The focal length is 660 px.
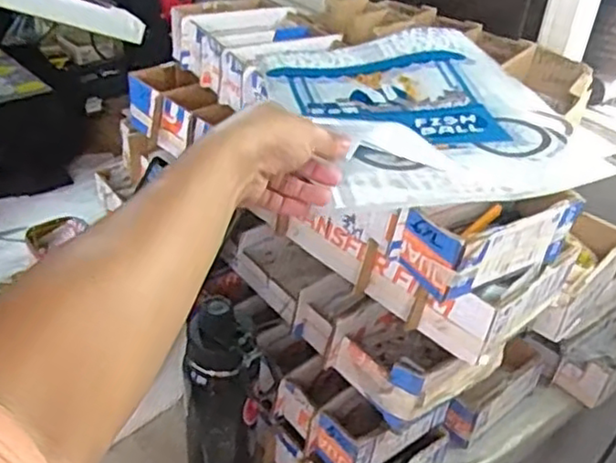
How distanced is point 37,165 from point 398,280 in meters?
1.160

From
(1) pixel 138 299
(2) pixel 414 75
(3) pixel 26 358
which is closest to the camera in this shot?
(3) pixel 26 358

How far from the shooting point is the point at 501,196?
0.591 meters

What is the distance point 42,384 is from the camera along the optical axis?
0.946ft

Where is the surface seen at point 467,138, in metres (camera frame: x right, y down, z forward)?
(0.161, -0.093, 0.674)

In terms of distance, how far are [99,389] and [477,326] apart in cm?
40.2

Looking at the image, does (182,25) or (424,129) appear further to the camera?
(182,25)

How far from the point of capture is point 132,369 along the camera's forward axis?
0.336 metres

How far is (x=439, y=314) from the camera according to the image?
2.132ft

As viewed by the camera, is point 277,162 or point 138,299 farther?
point 277,162

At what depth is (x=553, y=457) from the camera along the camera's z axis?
1.361 m

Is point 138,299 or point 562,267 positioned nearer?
point 138,299

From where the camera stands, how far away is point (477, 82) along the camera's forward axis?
2.505 feet

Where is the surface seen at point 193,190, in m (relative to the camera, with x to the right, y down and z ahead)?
(-0.071, -0.025, 0.406)

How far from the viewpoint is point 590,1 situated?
973mm

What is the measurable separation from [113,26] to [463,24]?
0.852 meters

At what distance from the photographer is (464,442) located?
85.6 centimetres

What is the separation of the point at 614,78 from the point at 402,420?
26.08 inches

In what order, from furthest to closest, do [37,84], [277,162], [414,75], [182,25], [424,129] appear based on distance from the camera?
1. [37,84]
2. [182,25]
3. [414,75]
4. [424,129]
5. [277,162]

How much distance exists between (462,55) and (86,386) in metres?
0.652

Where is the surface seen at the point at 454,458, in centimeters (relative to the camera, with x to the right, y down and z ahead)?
(18.8, 29.3, 84.9)

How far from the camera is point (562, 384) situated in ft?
3.044

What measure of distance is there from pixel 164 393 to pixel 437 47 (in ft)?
1.881
